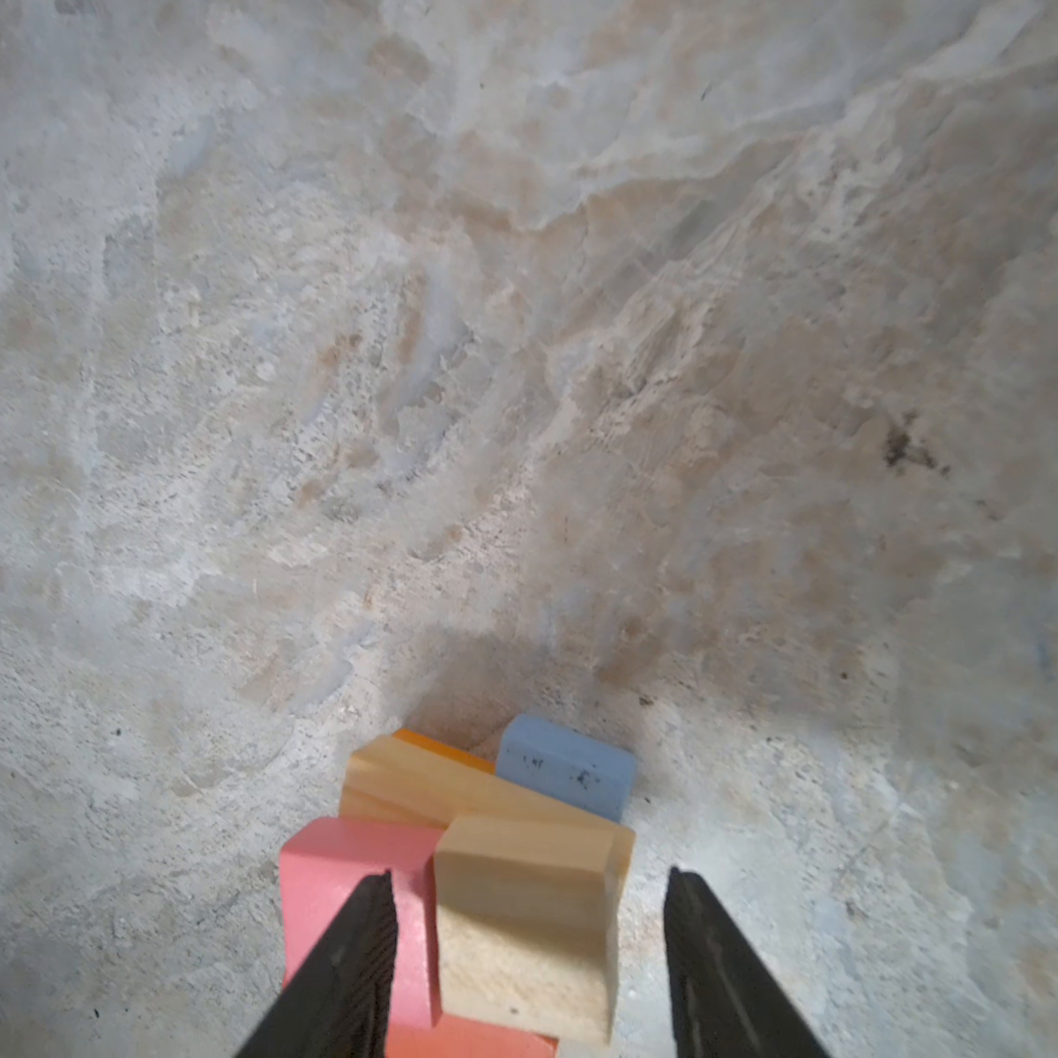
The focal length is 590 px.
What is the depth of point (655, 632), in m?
0.133
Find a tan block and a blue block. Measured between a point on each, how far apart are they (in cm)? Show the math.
Tan block: at (525, 879), depth: about 9.9 cm
Blue block: at (554, 762), depth: about 12.6 cm
Difference in the image plane: about 1.2 cm
Depth difference = 12.6 - 9.9 = 2.7 cm
Straight-line distance = sqrt(difference in the image plane^2 + depth difference^2) = sqrt(1.2^2 + 2.7^2) = 3.0 cm
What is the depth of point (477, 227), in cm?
13.6
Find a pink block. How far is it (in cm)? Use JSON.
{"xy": [342, 850], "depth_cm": 11.1}
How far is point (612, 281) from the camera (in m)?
0.129
